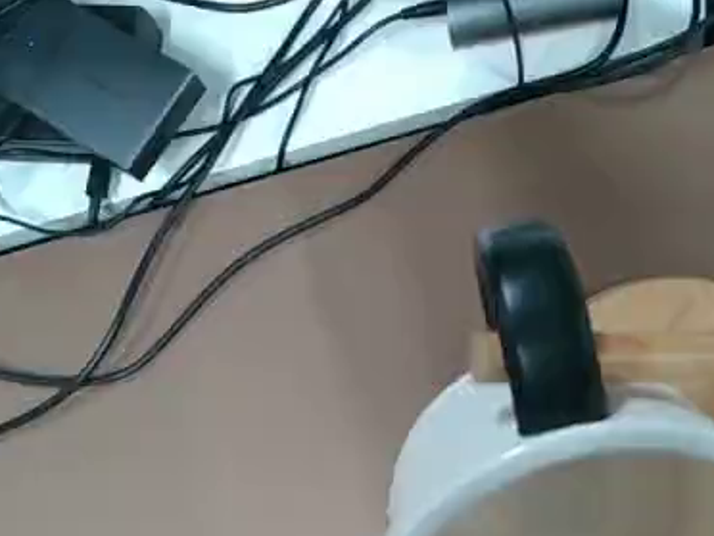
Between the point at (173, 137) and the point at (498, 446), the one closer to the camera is the point at (498, 446).
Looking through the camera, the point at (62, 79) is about 40.6 centimetres away.
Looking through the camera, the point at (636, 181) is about 38.8 centimetres away.
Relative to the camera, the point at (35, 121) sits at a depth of 41.9 centimetres.
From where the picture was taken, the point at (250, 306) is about 41.1 centimetres away.
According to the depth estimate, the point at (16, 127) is 41.8 centimetres from the camera.
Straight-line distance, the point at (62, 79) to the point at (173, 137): 6.1 centimetres.
